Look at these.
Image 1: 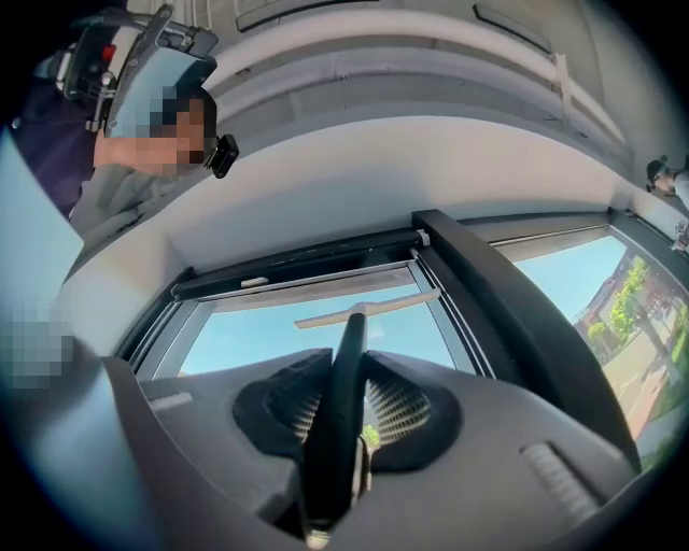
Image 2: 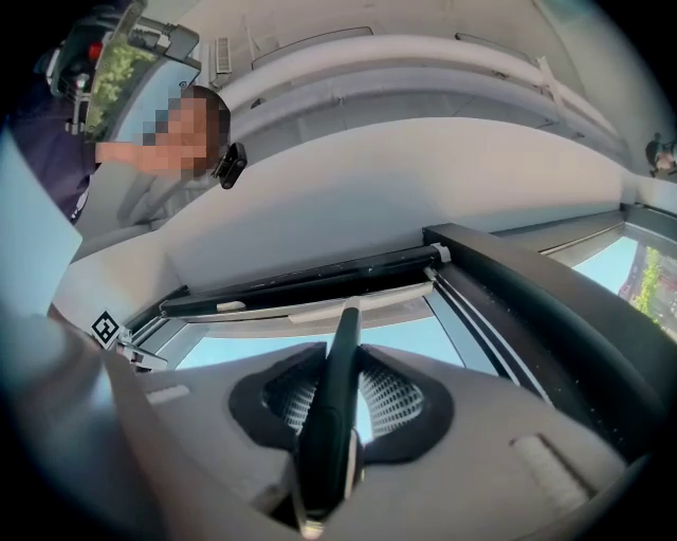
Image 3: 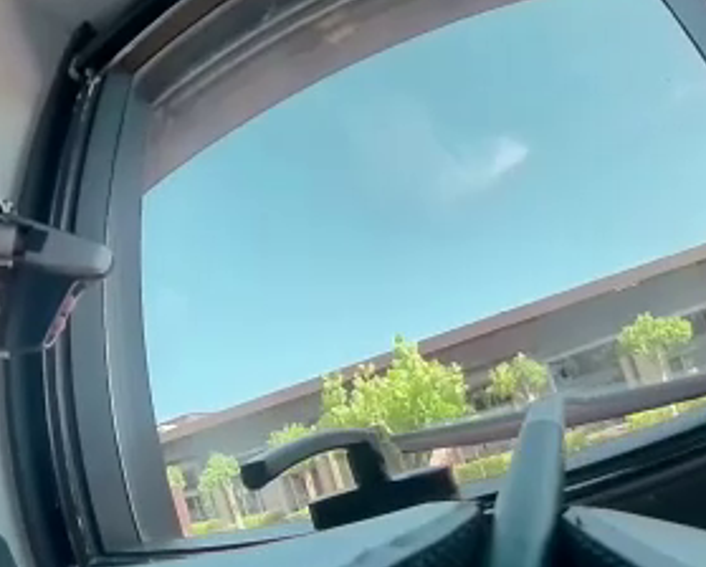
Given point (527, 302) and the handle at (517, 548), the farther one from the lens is point (527, 302).
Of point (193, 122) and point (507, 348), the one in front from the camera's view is point (507, 348).
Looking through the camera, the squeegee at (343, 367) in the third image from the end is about 9.9 centimetres away.
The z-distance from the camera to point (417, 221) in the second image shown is 33.9 centimetres.
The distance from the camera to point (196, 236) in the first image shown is 44.2 centimetres.
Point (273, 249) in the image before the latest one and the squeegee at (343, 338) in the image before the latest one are 34.4 centimetres apart.
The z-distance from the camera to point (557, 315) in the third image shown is 28.9 centimetres.
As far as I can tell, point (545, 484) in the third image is 9.3 centimetres from the camera.
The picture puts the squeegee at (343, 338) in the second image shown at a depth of 11.4 centimetres.
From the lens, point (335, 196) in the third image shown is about 43.7 centimetres away.
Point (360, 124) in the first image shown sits 29.8 centimetres from the camera.
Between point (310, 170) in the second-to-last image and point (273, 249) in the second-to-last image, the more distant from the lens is point (273, 249) in the second-to-last image.
